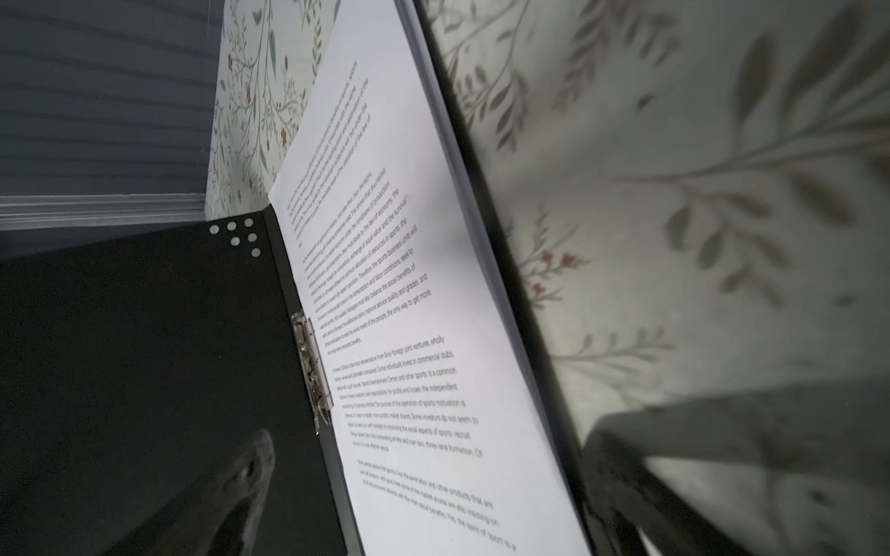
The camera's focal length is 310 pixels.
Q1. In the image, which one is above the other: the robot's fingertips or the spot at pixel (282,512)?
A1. The robot's fingertips.

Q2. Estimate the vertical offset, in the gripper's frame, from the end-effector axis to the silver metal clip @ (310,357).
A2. Down: 0.096 meters.

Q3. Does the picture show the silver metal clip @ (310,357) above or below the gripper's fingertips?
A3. Above.

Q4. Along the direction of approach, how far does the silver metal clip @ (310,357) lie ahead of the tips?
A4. 0.148 meters.

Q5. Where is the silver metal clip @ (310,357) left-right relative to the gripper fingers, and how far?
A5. Left: 0.099 meters.

